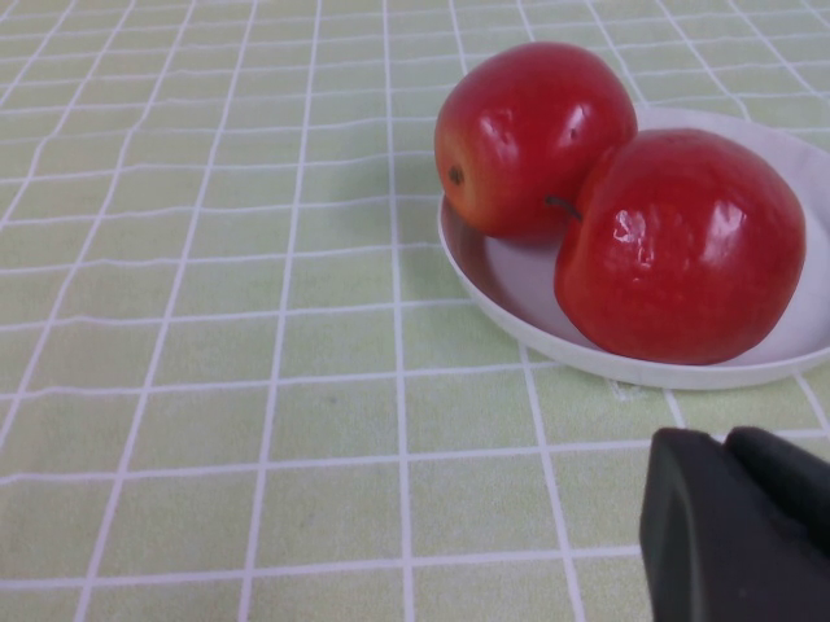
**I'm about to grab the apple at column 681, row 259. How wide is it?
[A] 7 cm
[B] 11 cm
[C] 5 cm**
[A] 7 cm

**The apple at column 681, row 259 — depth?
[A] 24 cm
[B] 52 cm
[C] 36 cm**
[A] 24 cm

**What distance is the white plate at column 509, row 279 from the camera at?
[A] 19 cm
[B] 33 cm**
[B] 33 cm

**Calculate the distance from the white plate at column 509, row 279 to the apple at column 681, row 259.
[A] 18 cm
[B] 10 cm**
[B] 10 cm

